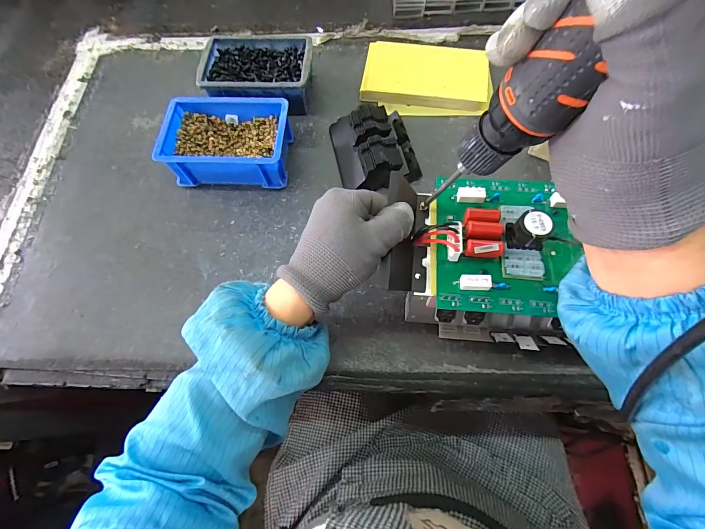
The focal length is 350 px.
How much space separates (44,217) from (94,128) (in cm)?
14.3

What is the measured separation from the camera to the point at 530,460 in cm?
48.2

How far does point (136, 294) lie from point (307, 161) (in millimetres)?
255

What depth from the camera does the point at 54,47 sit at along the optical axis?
56.3 centimetres

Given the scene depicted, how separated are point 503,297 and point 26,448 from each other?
97.4cm

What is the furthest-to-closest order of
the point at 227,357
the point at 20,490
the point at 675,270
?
the point at 20,490, the point at 227,357, the point at 675,270

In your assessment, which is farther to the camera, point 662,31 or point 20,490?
point 20,490

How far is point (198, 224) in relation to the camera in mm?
413

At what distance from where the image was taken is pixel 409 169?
43.1 cm

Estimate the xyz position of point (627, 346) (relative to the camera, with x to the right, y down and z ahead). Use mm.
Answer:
(139, 42, 175)

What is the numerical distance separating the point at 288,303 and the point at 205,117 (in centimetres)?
31.8

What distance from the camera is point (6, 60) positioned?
1.783 feet

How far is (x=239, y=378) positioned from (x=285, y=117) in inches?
12.03

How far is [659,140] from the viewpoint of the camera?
0.409 feet

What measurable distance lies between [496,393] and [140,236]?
16.95 inches

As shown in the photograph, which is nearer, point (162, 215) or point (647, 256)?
point (647, 256)

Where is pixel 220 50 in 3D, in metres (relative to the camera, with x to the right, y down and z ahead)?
(-0.184, -0.298, 0.480)

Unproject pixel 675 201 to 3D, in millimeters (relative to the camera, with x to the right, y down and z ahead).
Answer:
(133, -26, 143)

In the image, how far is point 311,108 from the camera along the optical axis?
1.594ft

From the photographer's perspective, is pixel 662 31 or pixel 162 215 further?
pixel 162 215

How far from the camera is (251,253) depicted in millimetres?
398

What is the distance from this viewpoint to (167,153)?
404 mm

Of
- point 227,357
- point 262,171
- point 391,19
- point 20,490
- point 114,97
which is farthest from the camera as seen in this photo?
point 20,490
